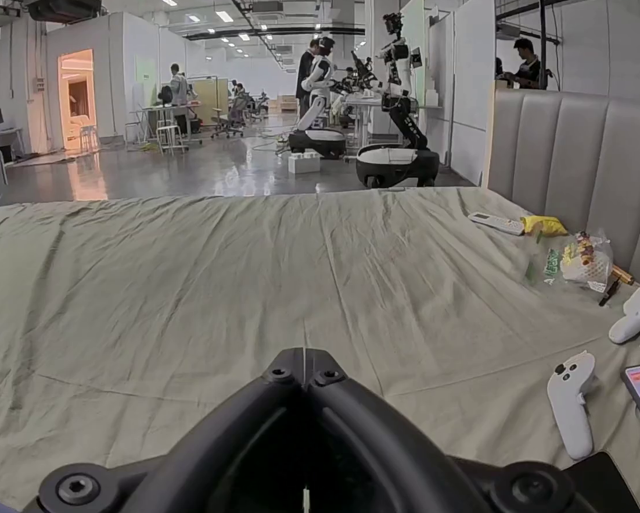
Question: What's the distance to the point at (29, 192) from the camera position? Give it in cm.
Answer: 316.1 centimetres

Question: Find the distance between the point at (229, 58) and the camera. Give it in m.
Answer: 6.221 metres

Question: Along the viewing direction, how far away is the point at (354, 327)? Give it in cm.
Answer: 45.1 centimetres

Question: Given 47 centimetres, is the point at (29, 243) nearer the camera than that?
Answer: no

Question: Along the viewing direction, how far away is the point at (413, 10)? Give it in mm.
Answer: 3142 millimetres

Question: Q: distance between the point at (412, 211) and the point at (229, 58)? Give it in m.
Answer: 7.189 metres

